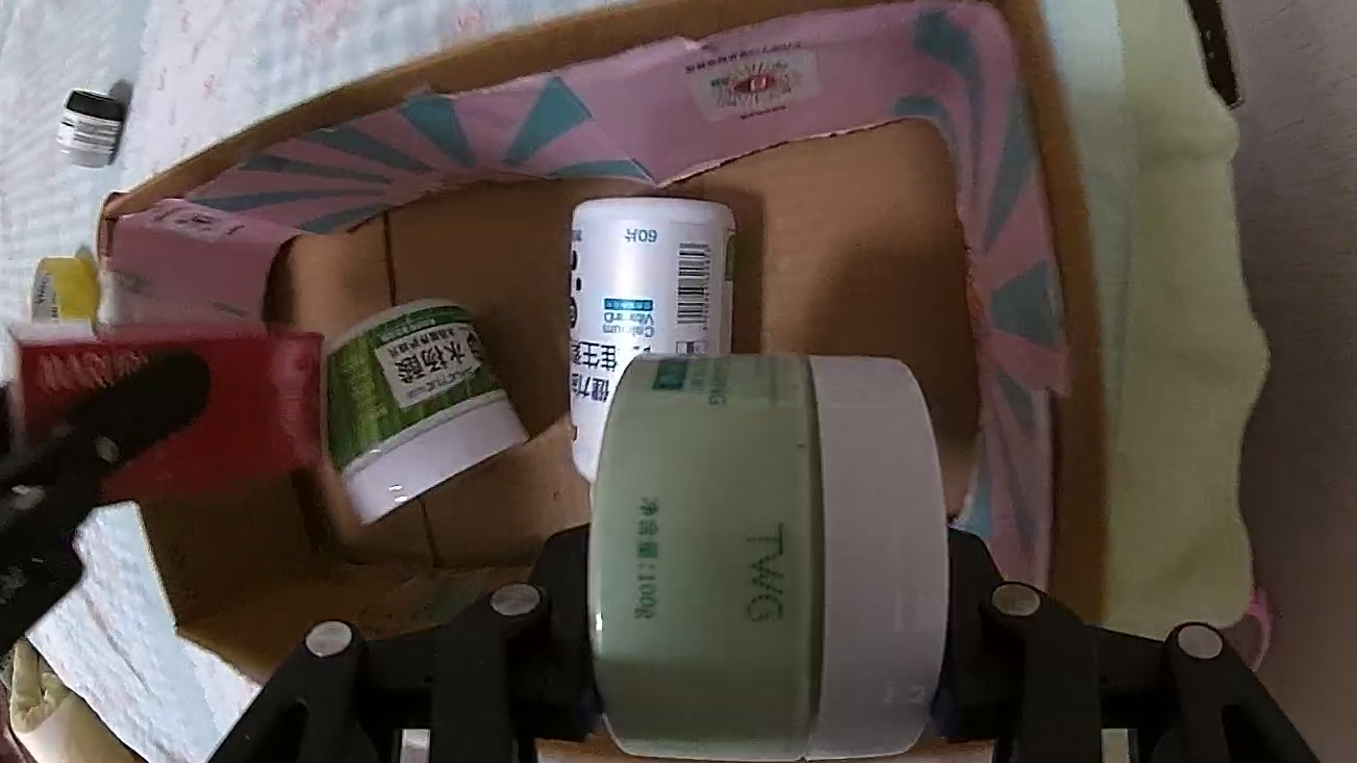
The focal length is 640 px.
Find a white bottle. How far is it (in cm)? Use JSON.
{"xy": [649, 312], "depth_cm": 16.4}
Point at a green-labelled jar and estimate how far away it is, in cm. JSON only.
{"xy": [416, 406], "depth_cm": 17.1}
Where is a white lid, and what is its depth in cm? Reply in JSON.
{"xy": [878, 557], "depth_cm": 7.6}
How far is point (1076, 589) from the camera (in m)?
0.109
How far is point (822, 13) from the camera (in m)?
0.113
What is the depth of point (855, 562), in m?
0.076
